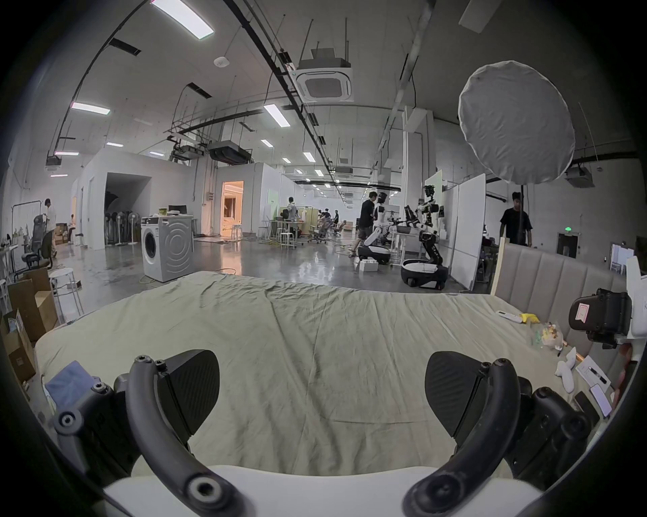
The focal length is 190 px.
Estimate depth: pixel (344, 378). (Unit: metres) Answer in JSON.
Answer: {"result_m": 0.39}
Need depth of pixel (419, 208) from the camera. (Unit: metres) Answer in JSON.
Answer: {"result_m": 2.57}
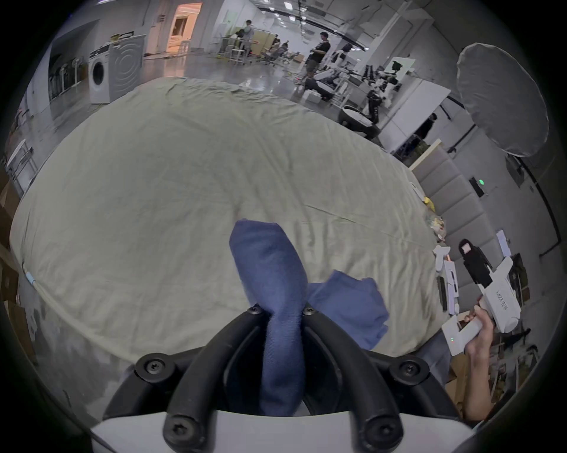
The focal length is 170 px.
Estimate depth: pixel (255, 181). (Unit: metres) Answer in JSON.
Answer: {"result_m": 0.37}
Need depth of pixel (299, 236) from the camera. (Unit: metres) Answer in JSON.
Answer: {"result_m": 0.34}
